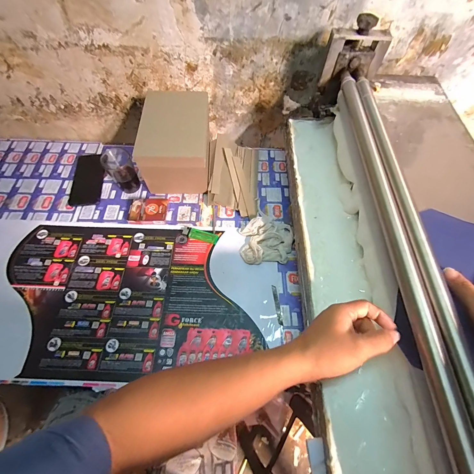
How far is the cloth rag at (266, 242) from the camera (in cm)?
55.6
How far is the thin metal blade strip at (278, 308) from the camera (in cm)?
49.9
